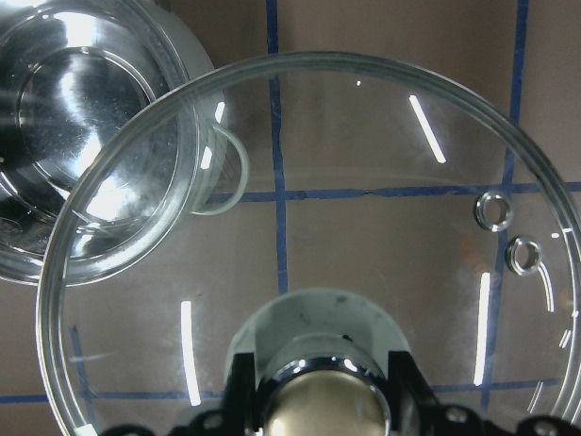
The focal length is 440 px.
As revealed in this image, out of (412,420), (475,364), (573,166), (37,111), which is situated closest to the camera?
(412,420)

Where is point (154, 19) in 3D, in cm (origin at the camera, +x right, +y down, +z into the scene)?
(-9.0, -13.2, 29.0)

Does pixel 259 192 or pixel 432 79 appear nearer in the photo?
pixel 432 79

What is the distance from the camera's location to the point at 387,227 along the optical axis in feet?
1.524

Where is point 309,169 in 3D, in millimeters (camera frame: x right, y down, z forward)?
(20, -50, 447)

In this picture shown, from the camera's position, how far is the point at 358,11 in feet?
1.347

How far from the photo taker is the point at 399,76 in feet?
0.617

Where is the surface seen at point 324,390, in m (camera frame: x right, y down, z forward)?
(0.010, 0.051, 0.131)

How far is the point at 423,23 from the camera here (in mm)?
413

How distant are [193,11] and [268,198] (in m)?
0.192

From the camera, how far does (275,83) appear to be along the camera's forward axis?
0.426 m

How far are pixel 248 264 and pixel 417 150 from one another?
210 mm

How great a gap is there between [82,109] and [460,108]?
0.340m

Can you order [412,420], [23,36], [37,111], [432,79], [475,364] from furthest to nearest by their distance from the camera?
[475,364] → [37,111] → [23,36] → [432,79] → [412,420]

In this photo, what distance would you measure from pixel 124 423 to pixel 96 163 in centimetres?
32.3

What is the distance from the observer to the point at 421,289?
1.574 feet

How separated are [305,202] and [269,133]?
80 millimetres

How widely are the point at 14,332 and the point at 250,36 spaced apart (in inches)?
16.49

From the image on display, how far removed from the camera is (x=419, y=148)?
0.421 m

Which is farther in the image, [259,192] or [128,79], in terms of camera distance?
[259,192]

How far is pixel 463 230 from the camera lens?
45.9 cm

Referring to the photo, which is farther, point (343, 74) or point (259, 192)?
point (259, 192)

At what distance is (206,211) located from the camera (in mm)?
337
